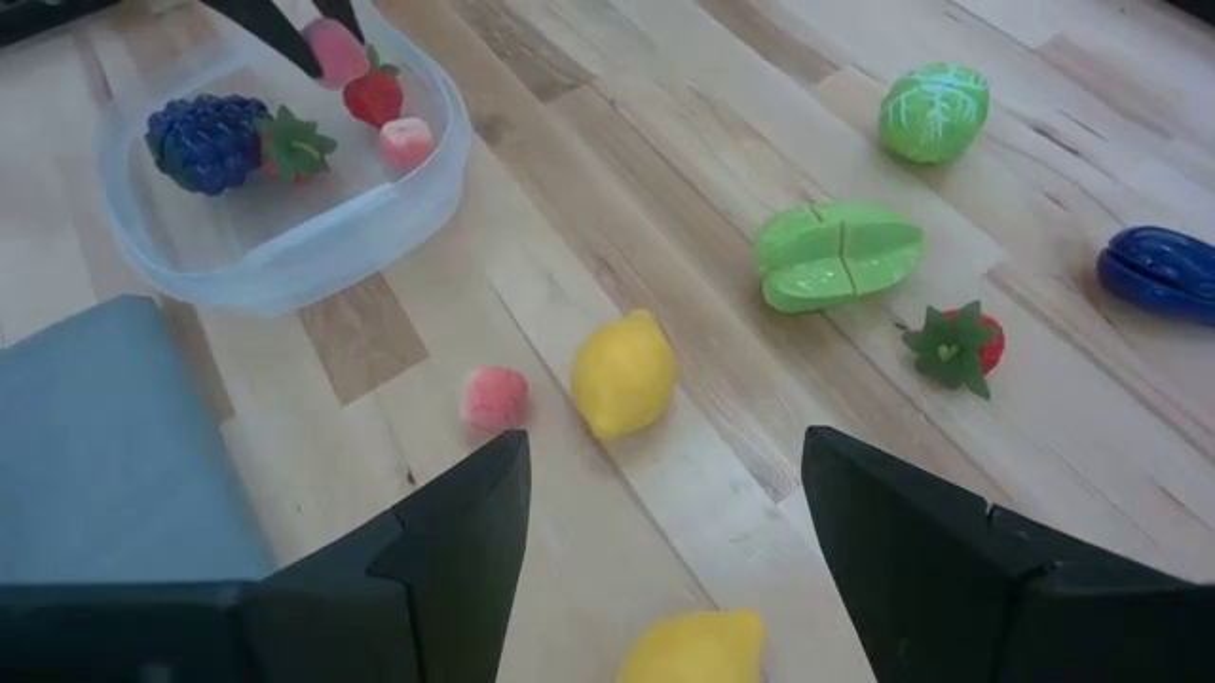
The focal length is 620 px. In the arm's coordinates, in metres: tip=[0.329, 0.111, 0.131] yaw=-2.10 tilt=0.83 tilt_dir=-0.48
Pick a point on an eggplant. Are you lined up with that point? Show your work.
Eggplant: at (1158, 272)
Where the gripper would land if lowered straight down: (658, 565)
Gap right in the image ≈ 0.219 m
Gap up in the image ≈ 0.117 m
Image right, in the arm's axes = (cos(yaw), sin(yaw)) = (cos(-2.10), sin(-2.10)) = (-0.505, -0.863)
Image up, in the arm's axes = (-sin(yaw), cos(yaw)) = (0.863, -0.505)
Move = gap right * image right + gap up * image up = 0.219 * (-0.505, -0.863) + 0.117 * (0.863, -0.505) = (-0.010, -0.248) m
New position = tip + move = (0.329, 0.111) + (-0.010, -0.248) = (0.319, -0.137) m
Length of the move = sqrt((-0.010)^2 + (-0.248)^2) = 0.248 m
Lined up (within 0.02 m)? 0.248 >= 0.02, so no
